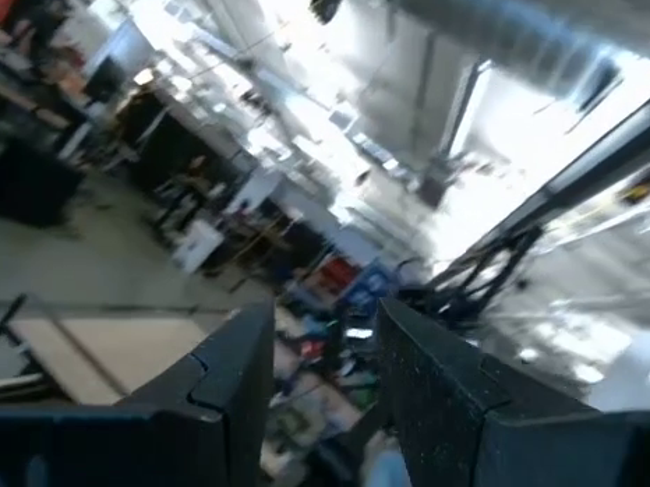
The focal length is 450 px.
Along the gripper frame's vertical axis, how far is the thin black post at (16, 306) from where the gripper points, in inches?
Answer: down: 5.8in
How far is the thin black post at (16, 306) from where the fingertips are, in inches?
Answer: 16.3in
